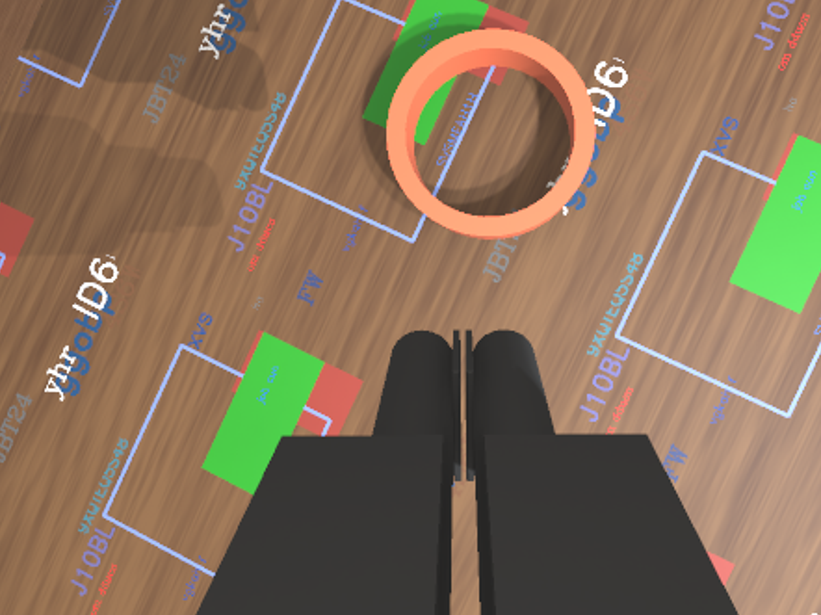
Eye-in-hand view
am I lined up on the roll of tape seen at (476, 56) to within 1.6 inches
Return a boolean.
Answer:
false
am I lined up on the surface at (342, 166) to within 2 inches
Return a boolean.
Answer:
false
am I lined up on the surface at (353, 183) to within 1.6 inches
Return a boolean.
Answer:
false
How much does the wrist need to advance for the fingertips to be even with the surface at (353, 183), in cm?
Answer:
about 18.6 centimeters
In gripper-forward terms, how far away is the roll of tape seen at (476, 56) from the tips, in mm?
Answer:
about 184 millimeters
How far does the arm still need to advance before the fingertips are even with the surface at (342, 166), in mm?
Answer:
about 189 millimeters
